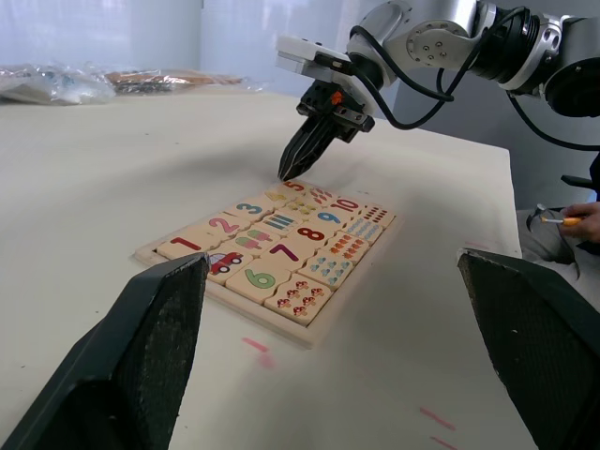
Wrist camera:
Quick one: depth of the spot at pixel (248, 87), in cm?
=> The depth is 87.9 cm.
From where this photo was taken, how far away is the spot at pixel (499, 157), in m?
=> Depth: 0.650 m.
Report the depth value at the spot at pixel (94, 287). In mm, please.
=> Around 205 mm.
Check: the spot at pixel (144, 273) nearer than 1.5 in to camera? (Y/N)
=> N
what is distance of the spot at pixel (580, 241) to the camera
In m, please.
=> It's about 0.904 m away.
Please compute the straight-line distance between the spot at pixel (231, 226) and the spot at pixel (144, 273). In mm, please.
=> They're about 207 mm apart.
